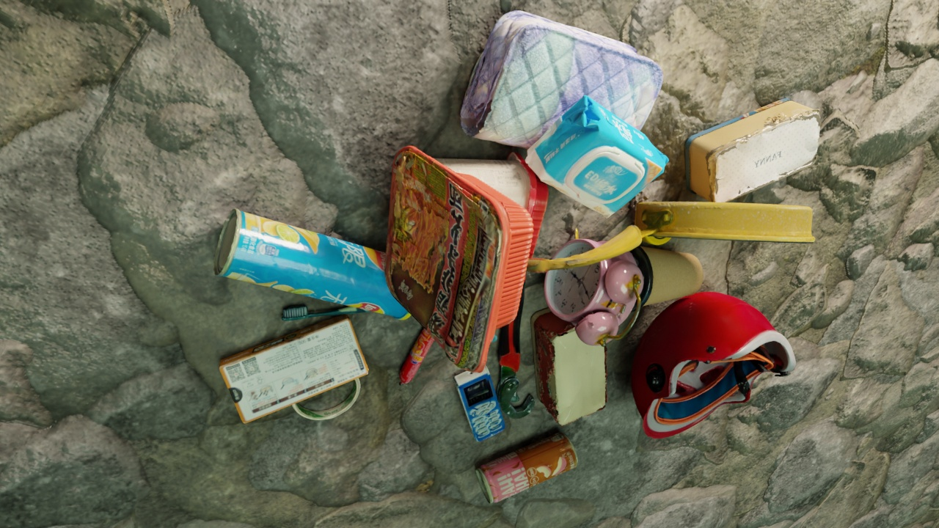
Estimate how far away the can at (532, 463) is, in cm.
101.2
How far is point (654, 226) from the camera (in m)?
0.87
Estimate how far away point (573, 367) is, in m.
0.89
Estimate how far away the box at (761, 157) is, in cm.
87.2
